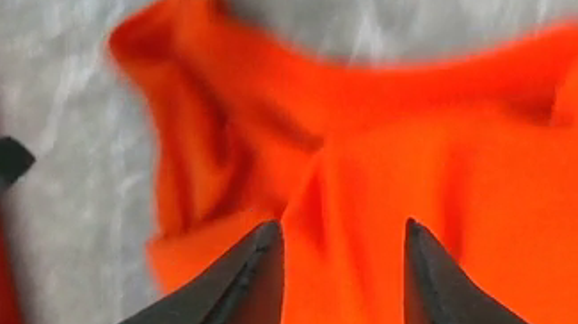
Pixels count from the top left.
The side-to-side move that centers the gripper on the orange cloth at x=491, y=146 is 1.8 in right.
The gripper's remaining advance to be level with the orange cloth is 2.5 in.
